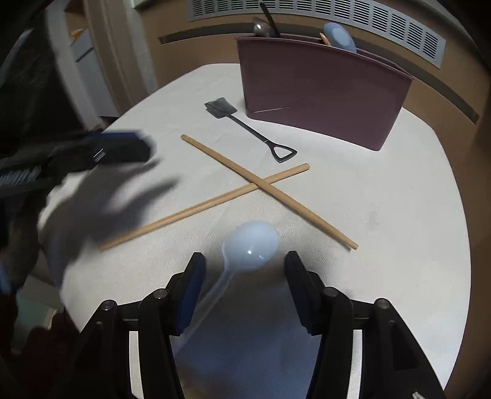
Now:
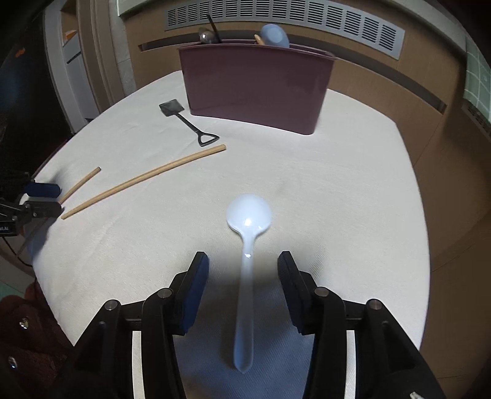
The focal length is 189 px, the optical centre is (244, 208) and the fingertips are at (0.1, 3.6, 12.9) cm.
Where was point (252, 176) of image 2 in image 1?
[343, 204]
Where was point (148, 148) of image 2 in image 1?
[208, 161]
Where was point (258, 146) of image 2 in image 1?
[338, 165]
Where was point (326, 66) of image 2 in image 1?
[404, 84]
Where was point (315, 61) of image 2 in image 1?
[394, 77]
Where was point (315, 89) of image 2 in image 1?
[390, 106]
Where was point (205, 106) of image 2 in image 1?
[266, 108]
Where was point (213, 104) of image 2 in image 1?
[276, 107]
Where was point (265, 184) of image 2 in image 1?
[357, 214]
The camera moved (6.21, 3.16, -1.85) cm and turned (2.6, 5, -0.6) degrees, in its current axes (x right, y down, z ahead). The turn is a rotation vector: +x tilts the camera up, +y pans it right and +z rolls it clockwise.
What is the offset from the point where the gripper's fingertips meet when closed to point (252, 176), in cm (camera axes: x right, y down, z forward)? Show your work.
Same point in image 1: (343, 204)
Lens distortion: too large to triangulate
Estimated depth ≈ 16.4 cm
Right of the camera = (x − centre x) × depth / focal length = (252 − 244) × 16.4 / 189 = 0.7 cm
Down from the camera = (y − centre y) × depth / focal length = (176 − 208) × 16.4 / 189 = -2.8 cm
From the fingertips = (right, down, depth) − fingertips = (0.7, -2.8, 16.4) − (0.1, 3.6, 12.9) = (0.6, -6.4, 3.5) cm
Is that point where the fingertips would close? no
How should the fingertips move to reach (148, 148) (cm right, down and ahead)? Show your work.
Same point in image 1: (208, 161)
Lens distortion: too large to triangulate
Estimated depth ≈ 19.2 cm
Right of the camera ≈ -11.2 cm
Down from the camera ≈ -7.0 cm
From the fingertips = (right, down, depth) − fingertips = (-11.2, -7.0, 19.2) − (0.1, 3.6, 12.9) = (-11.3, -10.6, 6.3) cm
Is that point where the fingertips would close? no
